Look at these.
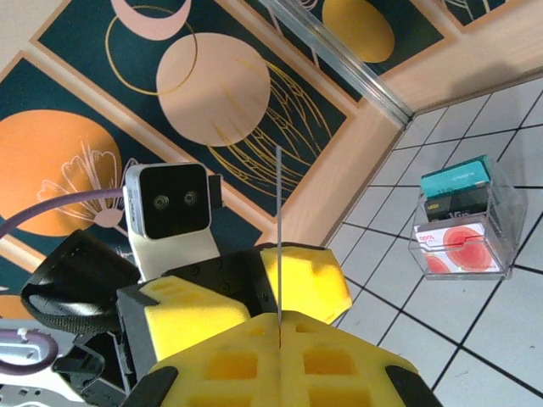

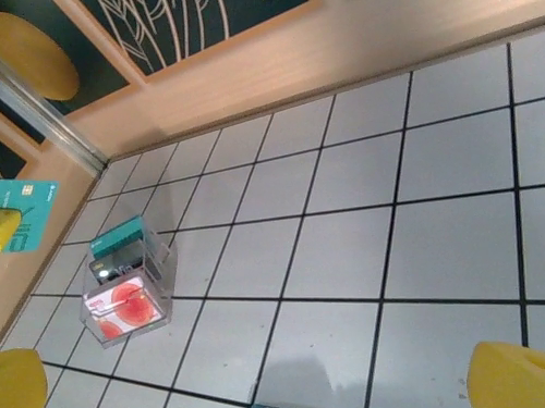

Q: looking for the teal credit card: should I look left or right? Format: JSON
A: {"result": "left"}
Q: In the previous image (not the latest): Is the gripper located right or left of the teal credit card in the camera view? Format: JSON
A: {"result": "left"}
